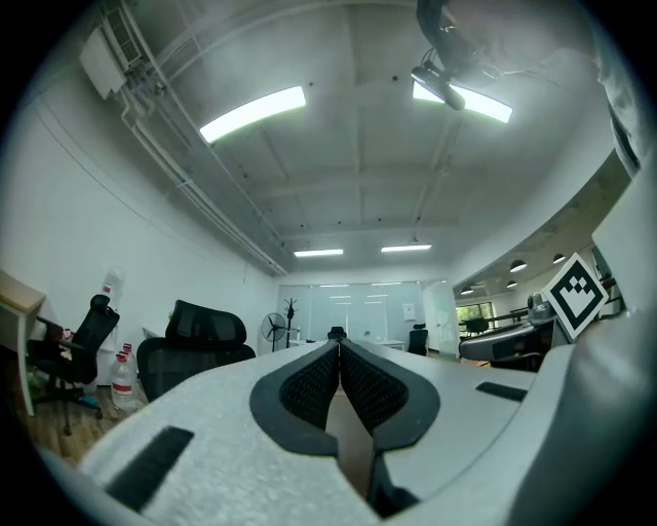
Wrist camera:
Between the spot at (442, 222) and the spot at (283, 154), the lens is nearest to the spot at (283, 154).
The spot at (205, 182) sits 6.8 ft from the camera.
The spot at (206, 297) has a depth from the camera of 7.6 ft.
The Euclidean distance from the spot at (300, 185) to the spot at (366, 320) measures 11.6 ft.
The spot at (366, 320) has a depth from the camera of 12.7 ft.
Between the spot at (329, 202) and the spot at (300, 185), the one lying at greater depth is the spot at (329, 202).
